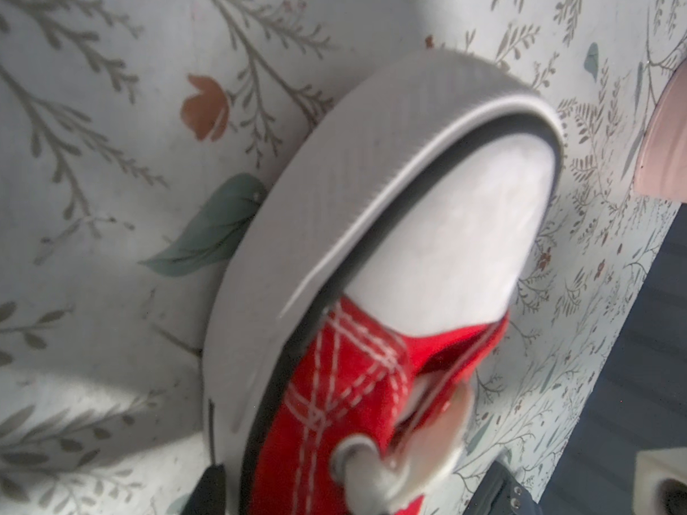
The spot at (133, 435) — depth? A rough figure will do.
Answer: 0.09m, roughly.
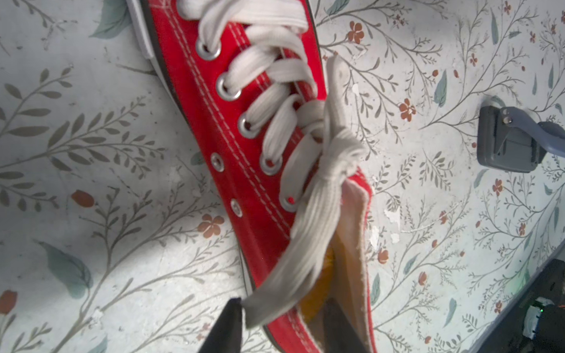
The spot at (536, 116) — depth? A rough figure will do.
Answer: 0.32m, roughly.
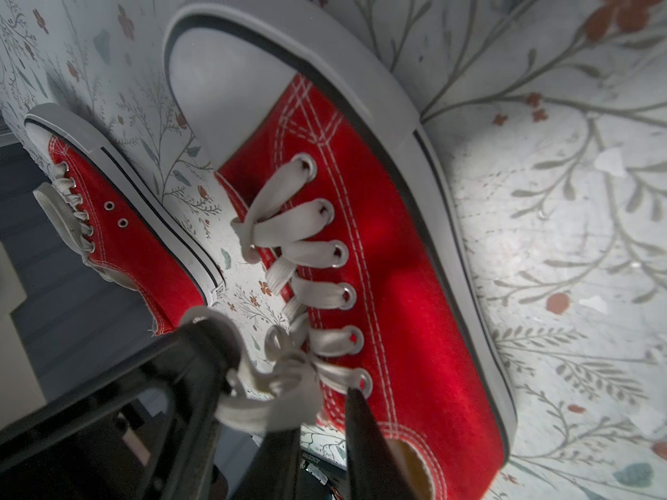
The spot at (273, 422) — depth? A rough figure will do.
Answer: 0.08m, roughly.
